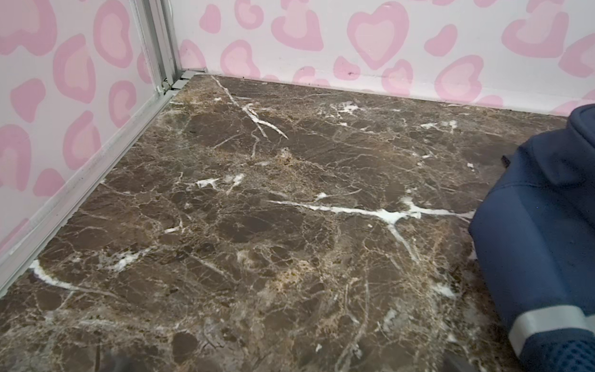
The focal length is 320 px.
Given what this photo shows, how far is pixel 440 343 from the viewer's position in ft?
0.649

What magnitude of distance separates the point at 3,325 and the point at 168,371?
0.113 m

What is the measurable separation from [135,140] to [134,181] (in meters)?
0.067

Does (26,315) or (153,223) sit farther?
(153,223)

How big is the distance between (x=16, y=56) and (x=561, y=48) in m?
0.570

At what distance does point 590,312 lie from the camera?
0.522 feet

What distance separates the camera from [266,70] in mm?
465

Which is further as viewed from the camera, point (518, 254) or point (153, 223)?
point (153, 223)

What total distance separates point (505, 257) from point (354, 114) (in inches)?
9.13

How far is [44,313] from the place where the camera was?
0.650 ft

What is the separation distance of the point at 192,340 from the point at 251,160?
0.168 meters

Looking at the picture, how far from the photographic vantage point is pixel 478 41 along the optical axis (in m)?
0.399

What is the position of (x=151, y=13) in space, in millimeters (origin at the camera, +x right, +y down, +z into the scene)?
(-193, -211, 414)

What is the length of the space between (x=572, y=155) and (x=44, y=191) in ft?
1.458

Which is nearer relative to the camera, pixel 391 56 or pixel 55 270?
pixel 55 270

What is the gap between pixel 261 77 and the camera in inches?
18.63

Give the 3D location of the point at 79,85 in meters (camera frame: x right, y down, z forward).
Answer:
(-0.240, -0.103, 0.343)

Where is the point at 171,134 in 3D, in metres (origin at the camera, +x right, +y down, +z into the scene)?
(-0.137, -0.052, 0.340)

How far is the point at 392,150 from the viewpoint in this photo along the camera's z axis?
0.334 meters

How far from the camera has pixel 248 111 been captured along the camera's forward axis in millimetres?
379

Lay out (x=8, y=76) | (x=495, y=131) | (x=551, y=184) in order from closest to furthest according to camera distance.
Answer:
(x=551, y=184), (x=8, y=76), (x=495, y=131)

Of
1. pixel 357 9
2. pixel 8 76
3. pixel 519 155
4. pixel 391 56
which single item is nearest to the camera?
pixel 519 155

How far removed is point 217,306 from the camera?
0.208 meters
